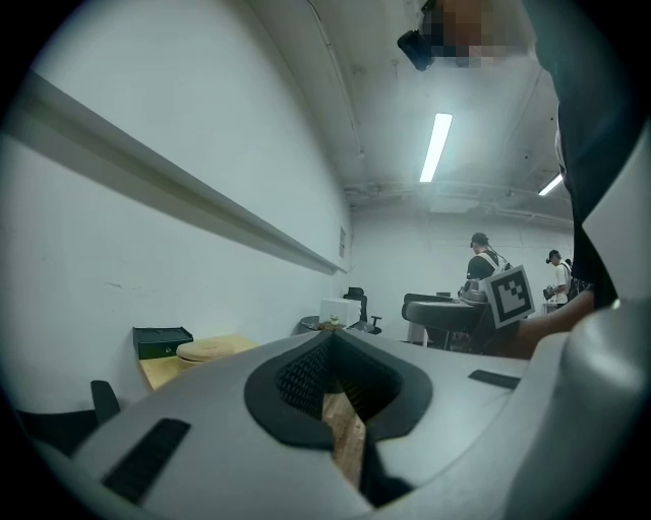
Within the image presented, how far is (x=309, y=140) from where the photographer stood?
1.451 meters

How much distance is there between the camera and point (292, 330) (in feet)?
4.915

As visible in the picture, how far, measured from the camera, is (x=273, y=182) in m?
0.967

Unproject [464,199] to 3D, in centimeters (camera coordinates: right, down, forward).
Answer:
(273.5, -117.6, 236.2)

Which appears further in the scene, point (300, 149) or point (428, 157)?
point (428, 157)

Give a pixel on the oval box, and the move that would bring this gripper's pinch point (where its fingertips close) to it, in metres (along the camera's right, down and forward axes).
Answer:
[208, 350], offset (-0.404, 0.256, 0.279)

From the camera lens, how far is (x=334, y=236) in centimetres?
228.2

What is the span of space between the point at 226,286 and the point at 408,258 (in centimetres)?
312.5

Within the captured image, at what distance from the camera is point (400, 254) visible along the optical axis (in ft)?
9.922

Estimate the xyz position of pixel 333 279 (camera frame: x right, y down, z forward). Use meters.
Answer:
(0.102, 0.386, 2.710)

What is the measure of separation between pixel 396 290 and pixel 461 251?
1.663 m

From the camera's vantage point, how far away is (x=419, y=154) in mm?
1905

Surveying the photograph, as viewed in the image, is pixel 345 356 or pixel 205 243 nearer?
pixel 345 356

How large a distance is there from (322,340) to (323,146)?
2349mm

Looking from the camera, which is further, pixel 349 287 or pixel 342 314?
pixel 349 287

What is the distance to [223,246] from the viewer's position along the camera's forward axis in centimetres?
80.0

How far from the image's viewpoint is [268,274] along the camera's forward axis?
3.877 feet

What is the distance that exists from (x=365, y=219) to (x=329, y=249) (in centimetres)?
175.2
